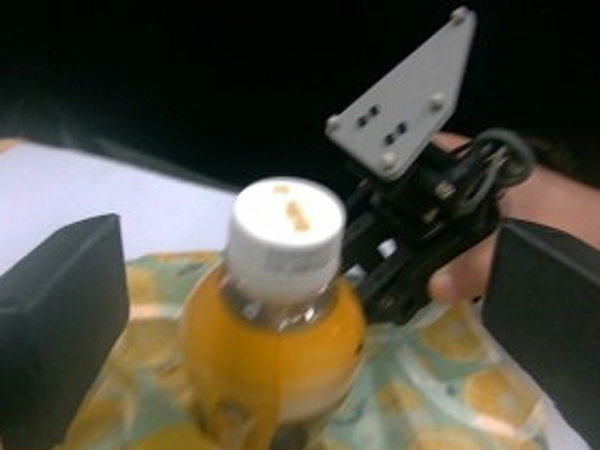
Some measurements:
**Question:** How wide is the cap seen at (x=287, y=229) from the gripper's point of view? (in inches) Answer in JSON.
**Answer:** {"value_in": 1.1}

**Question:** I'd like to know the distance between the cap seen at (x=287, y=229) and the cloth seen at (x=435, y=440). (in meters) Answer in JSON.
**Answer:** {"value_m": 0.148}

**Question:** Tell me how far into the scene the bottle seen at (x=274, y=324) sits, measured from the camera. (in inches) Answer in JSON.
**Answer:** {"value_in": 5.0}

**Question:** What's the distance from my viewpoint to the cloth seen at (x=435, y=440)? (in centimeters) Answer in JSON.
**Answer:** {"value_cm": 21.1}

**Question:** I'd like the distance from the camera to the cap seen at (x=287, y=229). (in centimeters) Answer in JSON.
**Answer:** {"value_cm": 11.7}

